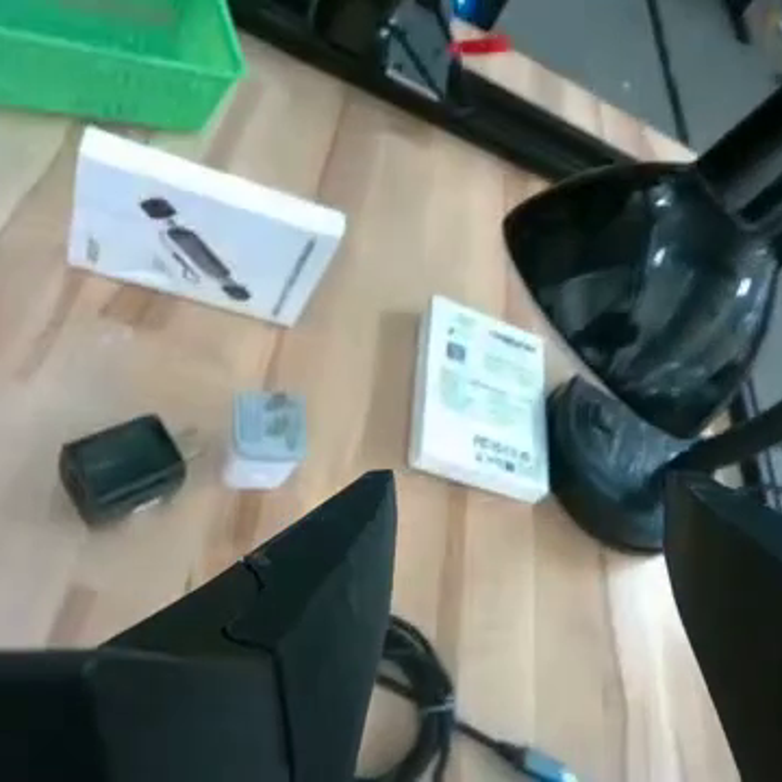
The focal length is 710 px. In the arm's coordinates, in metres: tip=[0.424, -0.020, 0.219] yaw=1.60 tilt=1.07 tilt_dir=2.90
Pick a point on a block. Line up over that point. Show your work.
Block: pixel (124, 461)
Where the gripper would land: (239, 755)
Offset right in the image ≈ -0.072 m
Offset up in the image ≈ 0.096 m
Image right, in the arm's axes = (cos(yaw), sin(yaw)) = (cos(1.60), sin(1.60)) = (-0.029, 1.000)
Image up, in the arm's axes = (-sin(yaw), cos(yaw)) = (-1.000, -0.029)
Move = offset right · image right + offset up · image up = -0.072 · (-0.029, 1.000) + 0.096 · (-1.000, -0.029) = (-0.094, -0.075) m
Target = tip + move = (0.424, -0.020) + (-0.094, -0.075) = (0.330, -0.095) m
Distance to move = √((-0.094)² + (-0.075)²) = 0.120 m
Already lined up (within 0.02 m)? 0.120 ≥ 0.02, so no
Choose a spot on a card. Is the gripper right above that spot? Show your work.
Card: pixel (485, 396)
Where the gripper would land: (239, 755)
Offset right in the image ≈ 0.101 m
Offset up in the image ≈ 0.197 m
Image right, in the arm's axes = (cos(yaw), sin(yaw)) = (cos(1.60), sin(1.60)) = (-0.029, 1.000)
Image up, in the arm's axes = (-sin(yaw), cos(yaw)) = (-1.000, -0.029)
Move = offset right · image right + offset up · image up = 0.101 · (-0.029, 1.000) + 0.197 · (-1.000, -0.029) = (-0.200, 0.095) m
Target = tip + move = (0.424, -0.020) + (-0.200, 0.095) = (0.224, 0.075) m
Distance to move = √((-0.200)² + 0.095²) = 0.221 m
Lined up (within 0.02 m)? 0.221 ≥ 0.02, so no
